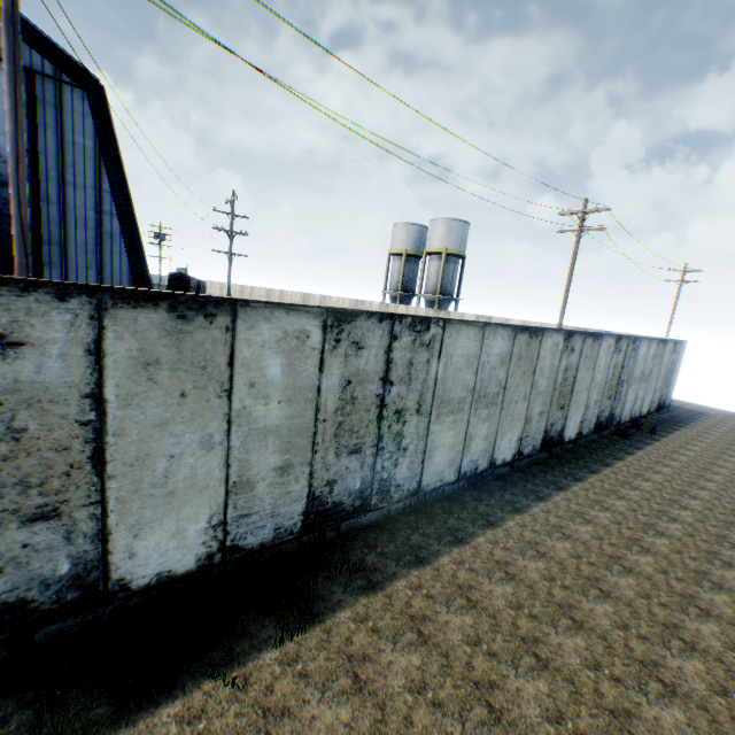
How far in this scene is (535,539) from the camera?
679 cm

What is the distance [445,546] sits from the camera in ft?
20.6

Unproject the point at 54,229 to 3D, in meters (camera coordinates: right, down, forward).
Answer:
(-13.66, -6.04, 16.05)

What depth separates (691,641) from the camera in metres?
4.93

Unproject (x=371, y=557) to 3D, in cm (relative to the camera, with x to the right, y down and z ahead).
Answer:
(6, 300, 579)

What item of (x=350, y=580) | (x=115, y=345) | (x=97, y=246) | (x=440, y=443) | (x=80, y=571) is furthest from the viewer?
(x=97, y=246)

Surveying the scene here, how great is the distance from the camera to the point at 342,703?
3.67m

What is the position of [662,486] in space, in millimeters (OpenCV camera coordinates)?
(7878, 3179, 9828)

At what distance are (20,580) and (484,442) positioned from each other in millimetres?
7530

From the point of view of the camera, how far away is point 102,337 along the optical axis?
346cm

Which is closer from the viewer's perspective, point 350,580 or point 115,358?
point 115,358

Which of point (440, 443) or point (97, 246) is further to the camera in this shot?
point (97, 246)

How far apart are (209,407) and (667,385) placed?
20.9 m

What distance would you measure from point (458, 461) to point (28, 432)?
22.2 feet

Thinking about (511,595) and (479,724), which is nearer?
(479,724)

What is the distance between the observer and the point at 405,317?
5852 mm

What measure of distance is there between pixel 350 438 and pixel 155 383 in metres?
2.85

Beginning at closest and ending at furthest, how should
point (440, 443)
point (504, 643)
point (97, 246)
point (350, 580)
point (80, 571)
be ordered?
1. point (80, 571)
2. point (504, 643)
3. point (350, 580)
4. point (440, 443)
5. point (97, 246)

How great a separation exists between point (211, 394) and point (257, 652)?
291 cm

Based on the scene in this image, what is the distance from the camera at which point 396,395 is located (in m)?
6.11

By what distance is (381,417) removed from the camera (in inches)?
236

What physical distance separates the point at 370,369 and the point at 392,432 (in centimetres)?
129

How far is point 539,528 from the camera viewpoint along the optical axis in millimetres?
7141
